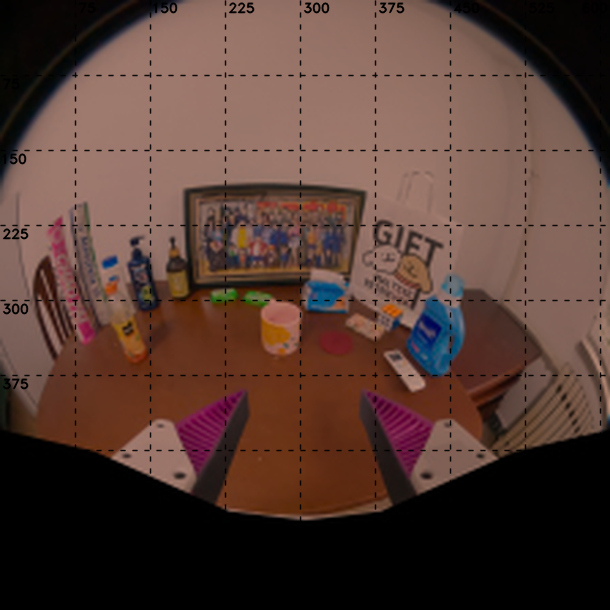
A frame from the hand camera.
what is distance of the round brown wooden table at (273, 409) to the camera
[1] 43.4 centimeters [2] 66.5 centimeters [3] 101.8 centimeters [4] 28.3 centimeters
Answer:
1
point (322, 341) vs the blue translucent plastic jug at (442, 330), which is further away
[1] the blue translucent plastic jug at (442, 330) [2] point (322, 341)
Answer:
2
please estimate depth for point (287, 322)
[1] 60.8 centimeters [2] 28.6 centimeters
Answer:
1
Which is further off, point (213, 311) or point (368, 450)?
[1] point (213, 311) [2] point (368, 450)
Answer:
1
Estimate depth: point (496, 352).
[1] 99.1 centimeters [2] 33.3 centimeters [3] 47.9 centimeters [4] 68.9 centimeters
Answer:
4
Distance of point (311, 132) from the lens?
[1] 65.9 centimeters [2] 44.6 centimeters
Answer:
1
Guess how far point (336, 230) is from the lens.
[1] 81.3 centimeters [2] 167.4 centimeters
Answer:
1
